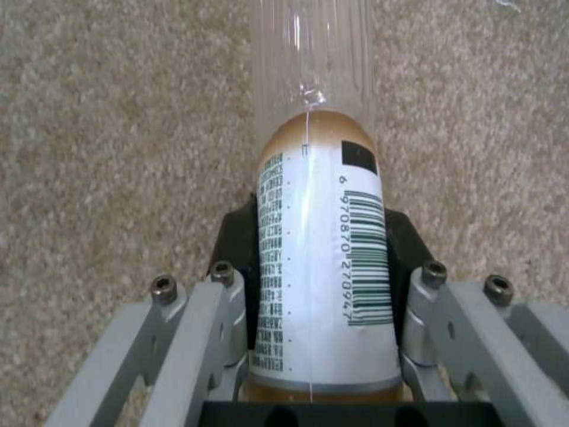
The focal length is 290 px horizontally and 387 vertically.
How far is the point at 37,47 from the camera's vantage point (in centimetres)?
12.2

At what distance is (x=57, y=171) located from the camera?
112 millimetres

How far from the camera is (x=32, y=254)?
10.5cm

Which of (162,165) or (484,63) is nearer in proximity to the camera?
(162,165)

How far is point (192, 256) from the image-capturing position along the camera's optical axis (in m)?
0.115

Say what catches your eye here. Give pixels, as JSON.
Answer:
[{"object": "clear bottle", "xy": [323, 249]}]

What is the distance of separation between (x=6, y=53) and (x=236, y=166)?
0.333ft

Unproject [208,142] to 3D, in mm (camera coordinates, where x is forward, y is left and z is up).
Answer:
(125, 34, 23)

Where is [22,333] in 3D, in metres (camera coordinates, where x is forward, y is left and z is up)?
(0.099, 0.091, -0.032)

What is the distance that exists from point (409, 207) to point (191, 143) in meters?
0.105

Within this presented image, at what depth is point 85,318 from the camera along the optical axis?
0.104 m

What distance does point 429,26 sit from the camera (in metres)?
0.170

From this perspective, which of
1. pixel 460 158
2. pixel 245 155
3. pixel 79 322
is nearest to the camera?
pixel 79 322

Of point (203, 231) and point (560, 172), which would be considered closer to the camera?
point (203, 231)

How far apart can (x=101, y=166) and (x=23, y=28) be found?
60mm

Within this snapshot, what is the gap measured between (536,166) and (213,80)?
0.179 metres

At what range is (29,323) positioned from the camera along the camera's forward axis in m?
0.100

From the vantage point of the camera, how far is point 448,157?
152mm
